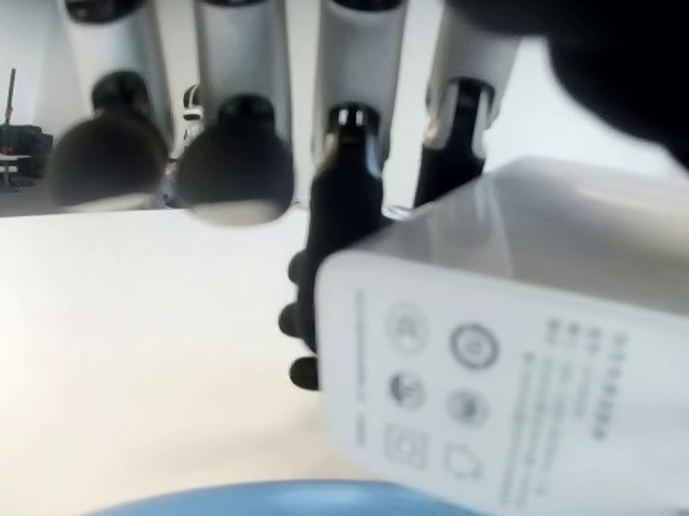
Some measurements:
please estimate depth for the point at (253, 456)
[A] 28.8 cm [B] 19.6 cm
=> B
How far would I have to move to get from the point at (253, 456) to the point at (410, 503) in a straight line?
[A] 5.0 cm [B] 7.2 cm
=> B
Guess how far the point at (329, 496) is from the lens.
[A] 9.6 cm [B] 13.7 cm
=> B
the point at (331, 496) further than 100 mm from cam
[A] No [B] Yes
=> B
